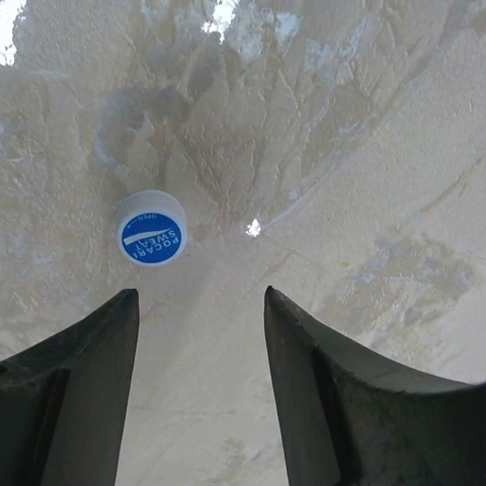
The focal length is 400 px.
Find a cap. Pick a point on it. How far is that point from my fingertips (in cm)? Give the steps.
Where the fingertips would meet: pixel (199, 297), depth ≈ 14.9 cm
Cap: pixel (151, 218), depth ≈ 15.9 cm
Forward = object depth − fingertip depth = 15.9 − 14.9 = 1.0 cm
Right of the fingertips ≈ -1.9 cm
Down from the fingertips ≈ -3.0 cm
Distance = √(forward² + right² + down²) = √(1.0² + (-1.9)² + (-3.0)²) = 3.7 cm
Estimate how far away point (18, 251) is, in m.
0.176
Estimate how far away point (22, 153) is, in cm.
15.2
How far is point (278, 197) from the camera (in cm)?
17.9
